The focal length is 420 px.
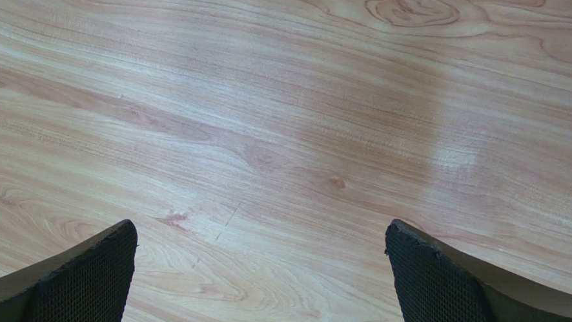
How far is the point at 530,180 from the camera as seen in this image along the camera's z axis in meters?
0.23

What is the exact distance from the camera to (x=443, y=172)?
0.23 metres

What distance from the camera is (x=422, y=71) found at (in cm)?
22.3

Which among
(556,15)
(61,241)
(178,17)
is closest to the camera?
(556,15)

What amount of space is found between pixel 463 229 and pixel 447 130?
5.7 cm

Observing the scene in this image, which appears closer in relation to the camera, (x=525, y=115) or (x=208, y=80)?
(x=525, y=115)

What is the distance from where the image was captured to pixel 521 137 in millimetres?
221

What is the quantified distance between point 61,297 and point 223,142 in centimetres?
16.9

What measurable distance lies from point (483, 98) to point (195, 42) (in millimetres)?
161

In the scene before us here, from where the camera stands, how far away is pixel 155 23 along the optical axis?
0.24 metres

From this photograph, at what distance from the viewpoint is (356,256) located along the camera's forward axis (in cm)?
25.4

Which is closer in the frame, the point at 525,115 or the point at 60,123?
the point at 525,115

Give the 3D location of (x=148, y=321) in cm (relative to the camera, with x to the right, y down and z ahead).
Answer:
(-10.2, 11.8, 29.9)

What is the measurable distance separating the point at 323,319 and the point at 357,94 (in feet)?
0.48

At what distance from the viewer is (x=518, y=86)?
8.49 inches

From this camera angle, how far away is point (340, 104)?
0.771ft

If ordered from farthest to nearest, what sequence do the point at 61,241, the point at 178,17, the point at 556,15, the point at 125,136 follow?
1. the point at 61,241
2. the point at 125,136
3. the point at 178,17
4. the point at 556,15

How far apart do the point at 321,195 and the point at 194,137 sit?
8.6cm

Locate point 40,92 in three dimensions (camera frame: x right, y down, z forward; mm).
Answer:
(-165, -46, 272)

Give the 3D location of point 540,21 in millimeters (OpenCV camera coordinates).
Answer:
(122, -67, 207)

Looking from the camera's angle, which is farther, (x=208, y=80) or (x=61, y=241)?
(x=61, y=241)

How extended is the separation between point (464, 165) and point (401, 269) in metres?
0.12

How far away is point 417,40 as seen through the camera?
22.0cm
